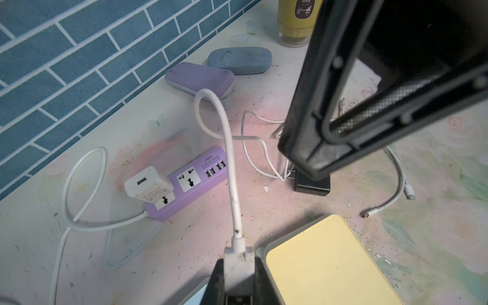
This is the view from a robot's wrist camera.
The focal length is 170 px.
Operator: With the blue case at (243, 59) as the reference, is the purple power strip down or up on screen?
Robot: down
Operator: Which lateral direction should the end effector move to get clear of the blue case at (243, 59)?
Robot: left
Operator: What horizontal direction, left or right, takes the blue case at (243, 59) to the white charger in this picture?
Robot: left
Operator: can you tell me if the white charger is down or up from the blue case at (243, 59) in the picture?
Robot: down
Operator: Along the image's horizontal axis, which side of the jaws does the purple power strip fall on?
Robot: left
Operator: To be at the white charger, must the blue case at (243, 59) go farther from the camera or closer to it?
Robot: closer
